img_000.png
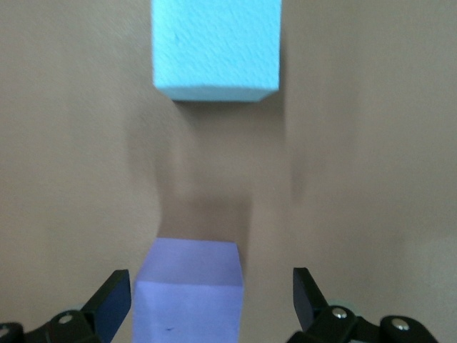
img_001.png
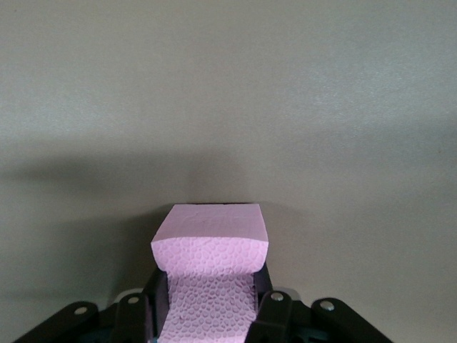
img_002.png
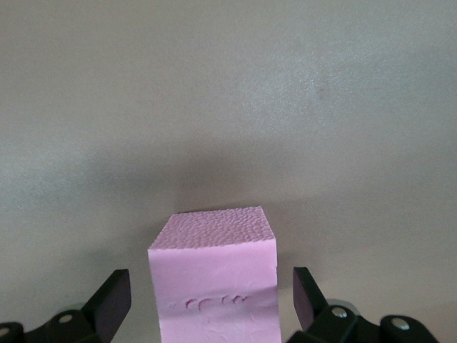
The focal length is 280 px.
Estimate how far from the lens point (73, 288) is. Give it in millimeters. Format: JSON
{"estimate_mm": 193}
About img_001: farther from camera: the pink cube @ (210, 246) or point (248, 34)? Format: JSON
{"estimate": "point (248, 34)"}
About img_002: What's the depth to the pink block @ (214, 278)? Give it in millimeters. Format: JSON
{"estimate_mm": 129}
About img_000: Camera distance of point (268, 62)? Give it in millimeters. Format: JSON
{"estimate_mm": 127}
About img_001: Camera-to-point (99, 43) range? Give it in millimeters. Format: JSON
{"estimate_mm": 195}
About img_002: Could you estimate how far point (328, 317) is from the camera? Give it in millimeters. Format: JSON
{"estimate_mm": 102}
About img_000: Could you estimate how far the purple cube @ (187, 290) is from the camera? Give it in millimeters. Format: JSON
{"estimate_mm": 140}
